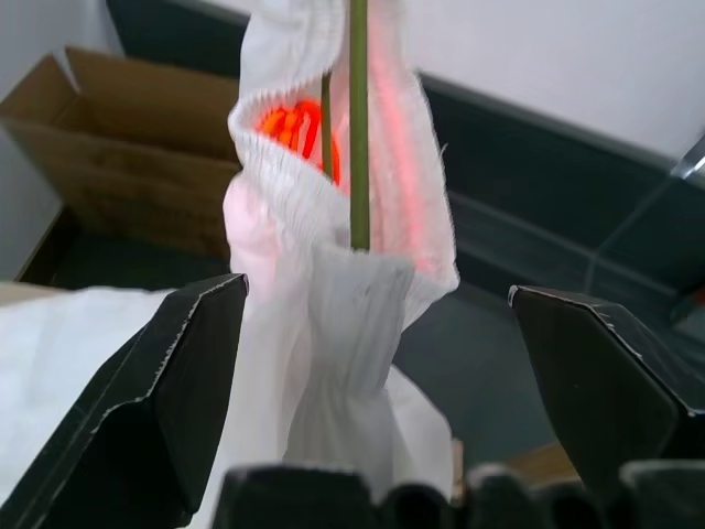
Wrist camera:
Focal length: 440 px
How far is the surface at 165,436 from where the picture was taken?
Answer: 60 millimetres
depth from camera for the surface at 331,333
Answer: 99 millimetres
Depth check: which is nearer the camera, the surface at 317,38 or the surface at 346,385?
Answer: the surface at 346,385
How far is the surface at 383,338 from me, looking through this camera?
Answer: 96 millimetres
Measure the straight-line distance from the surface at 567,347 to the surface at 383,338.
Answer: 37 millimetres
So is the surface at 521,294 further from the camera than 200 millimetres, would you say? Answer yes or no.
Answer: no
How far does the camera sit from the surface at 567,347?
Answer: 82 millimetres
